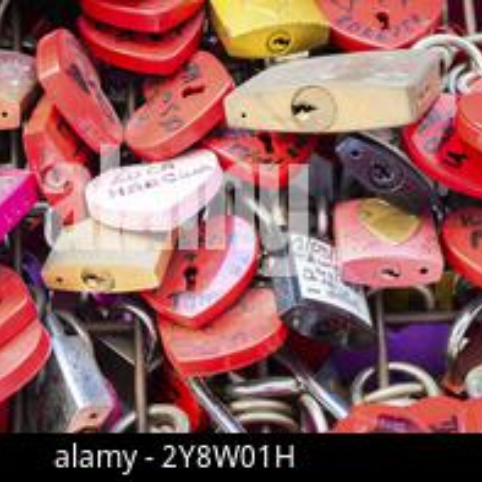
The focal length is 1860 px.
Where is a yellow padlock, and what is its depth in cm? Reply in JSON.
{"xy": [106, 260], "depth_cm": 52.5}
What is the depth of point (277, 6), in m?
0.57
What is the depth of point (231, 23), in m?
0.56
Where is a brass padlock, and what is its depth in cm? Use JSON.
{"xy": [338, 94], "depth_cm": 51.6}
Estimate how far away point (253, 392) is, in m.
0.55
